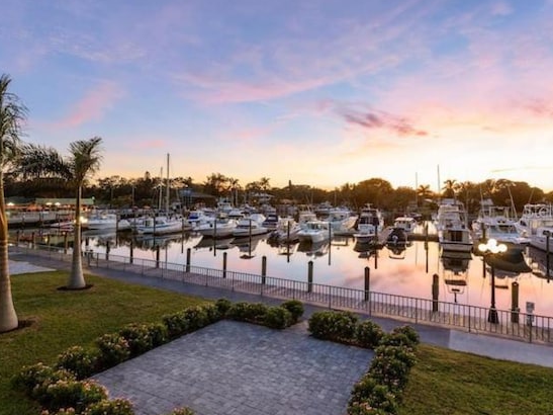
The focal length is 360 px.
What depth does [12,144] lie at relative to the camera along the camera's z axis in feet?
35.0

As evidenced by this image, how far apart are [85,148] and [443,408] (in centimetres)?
1587

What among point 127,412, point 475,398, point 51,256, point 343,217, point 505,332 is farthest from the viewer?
point 343,217

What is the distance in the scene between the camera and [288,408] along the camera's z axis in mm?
7203

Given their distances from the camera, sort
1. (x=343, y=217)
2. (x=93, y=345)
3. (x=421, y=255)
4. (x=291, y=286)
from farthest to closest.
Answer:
1. (x=343, y=217)
2. (x=421, y=255)
3. (x=291, y=286)
4. (x=93, y=345)

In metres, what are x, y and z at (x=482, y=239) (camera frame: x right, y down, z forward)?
(24.44, 3.80, 41.47)

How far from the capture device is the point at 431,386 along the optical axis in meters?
8.04

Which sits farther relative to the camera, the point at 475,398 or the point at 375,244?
the point at 375,244

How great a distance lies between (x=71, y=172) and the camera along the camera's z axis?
15627mm

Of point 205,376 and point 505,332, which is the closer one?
point 205,376

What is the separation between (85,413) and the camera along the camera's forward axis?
20.5 ft

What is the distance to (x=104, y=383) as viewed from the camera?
8.38 meters

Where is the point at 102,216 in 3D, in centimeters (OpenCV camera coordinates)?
(-3056, 156, 6333)

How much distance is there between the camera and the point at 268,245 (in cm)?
4828

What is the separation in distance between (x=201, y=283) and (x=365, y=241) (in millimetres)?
31468

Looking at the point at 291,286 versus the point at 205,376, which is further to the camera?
the point at 291,286

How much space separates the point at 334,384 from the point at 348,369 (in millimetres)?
912

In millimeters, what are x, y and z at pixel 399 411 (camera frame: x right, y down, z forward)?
(2471, 4081, 7023)

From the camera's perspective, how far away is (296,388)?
315 inches

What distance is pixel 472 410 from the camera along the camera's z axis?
7.04 meters

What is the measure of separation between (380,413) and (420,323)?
7840 mm

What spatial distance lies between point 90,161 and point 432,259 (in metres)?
34.1

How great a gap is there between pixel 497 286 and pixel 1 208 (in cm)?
2902
